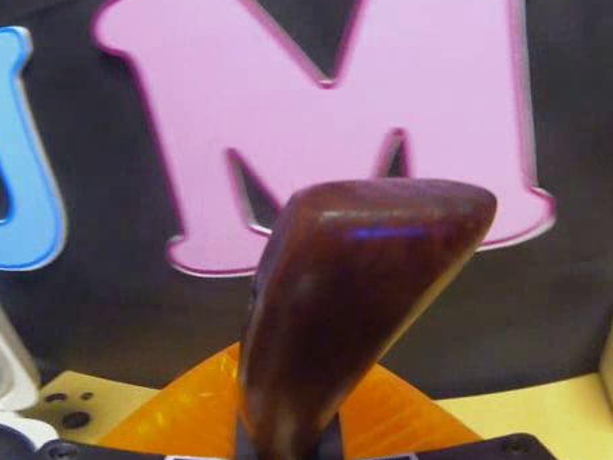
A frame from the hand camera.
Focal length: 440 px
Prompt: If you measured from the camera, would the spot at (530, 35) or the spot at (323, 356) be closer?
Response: The spot at (323, 356)

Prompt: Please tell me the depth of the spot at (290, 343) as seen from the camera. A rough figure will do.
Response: 0.07 meters

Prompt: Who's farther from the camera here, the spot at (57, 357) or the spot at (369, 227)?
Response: The spot at (57, 357)

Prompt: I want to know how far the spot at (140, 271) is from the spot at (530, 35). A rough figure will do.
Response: 0.44 meters

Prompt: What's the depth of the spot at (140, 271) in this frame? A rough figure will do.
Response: 0.43 meters

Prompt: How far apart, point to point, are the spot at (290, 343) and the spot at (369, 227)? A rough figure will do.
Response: 0.03 meters

